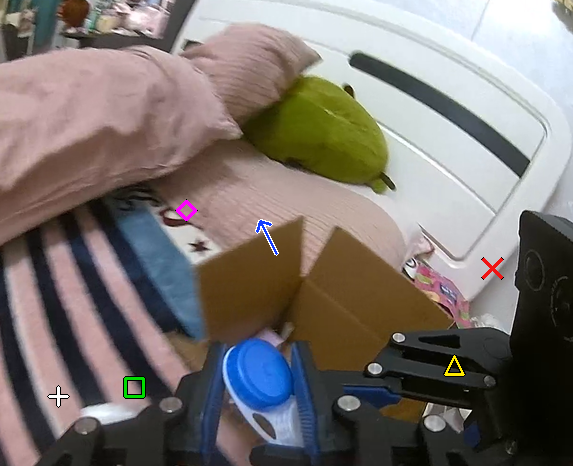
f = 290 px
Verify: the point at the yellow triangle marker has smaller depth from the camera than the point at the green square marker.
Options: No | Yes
Yes
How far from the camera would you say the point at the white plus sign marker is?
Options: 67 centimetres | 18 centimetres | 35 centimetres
18 centimetres
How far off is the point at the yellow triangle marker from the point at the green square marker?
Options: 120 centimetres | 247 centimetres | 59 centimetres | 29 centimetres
29 centimetres
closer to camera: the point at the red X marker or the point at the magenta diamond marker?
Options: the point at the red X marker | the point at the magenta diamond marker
the point at the magenta diamond marker
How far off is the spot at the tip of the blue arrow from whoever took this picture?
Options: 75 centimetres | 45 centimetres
45 centimetres
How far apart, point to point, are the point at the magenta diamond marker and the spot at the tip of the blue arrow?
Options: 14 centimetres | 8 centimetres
14 centimetres
